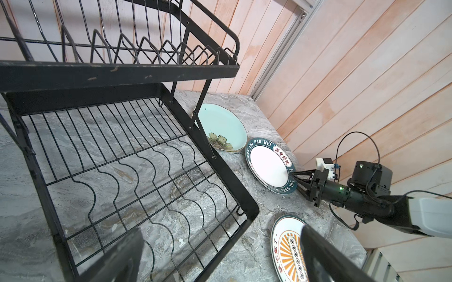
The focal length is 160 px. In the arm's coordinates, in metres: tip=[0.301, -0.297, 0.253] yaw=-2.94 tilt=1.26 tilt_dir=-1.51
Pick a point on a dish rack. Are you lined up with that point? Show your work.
Dish rack: pixel (127, 168)
Spot straight below the gripper: (160, 281)
Gap right in the image ≈ -0.109 m
Gap up in the image ≈ 0.171 m
Image right, in the arm's axes = (cos(yaw), sin(yaw)) = (cos(-2.94), sin(-2.94)) = (-0.980, -0.200)
Image up, in the arm's axes = (-sin(yaw), cos(yaw)) = (0.200, -0.980)
Move = gap right × image right + gap up × image up = -0.109 × (-0.980, -0.200) + 0.171 × (0.200, -0.980) = (0.141, -0.146) m
Target = tip + move = (0.301, -0.297) + (0.141, -0.146) = (0.442, -0.443) m
Length of the move = √(0.141² + (-0.146)²) = 0.203 m
Lined up (within 0.02 m)? 0.203 ≥ 0.02, so no
